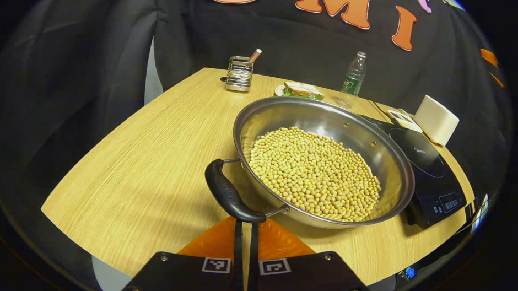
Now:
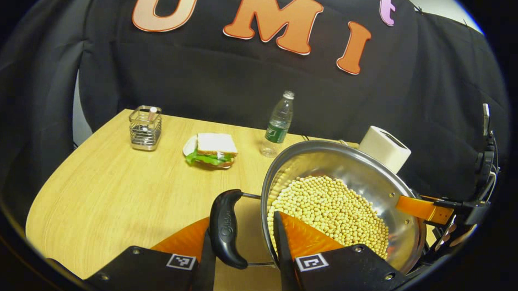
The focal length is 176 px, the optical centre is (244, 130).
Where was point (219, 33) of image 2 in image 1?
[292, 7]
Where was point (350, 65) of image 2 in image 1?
[403, 42]
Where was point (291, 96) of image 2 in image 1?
[363, 55]
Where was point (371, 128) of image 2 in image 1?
[426, 97]
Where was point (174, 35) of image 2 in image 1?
[251, 6]
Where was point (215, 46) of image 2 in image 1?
[289, 17]
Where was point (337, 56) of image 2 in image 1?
[392, 33]
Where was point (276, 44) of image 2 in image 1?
[341, 19]
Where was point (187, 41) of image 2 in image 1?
[263, 12]
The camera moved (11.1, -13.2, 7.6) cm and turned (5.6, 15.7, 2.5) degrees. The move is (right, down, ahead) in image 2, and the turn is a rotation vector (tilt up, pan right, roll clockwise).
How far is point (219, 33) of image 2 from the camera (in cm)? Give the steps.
In image 1: (292, 7)
Lens distortion: too large to triangulate
Estimated depth ≈ 56.9 cm
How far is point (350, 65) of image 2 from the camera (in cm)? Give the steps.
In image 1: (403, 42)
Lens distortion: too large to triangulate
Estimated depth ≈ 65.3 cm
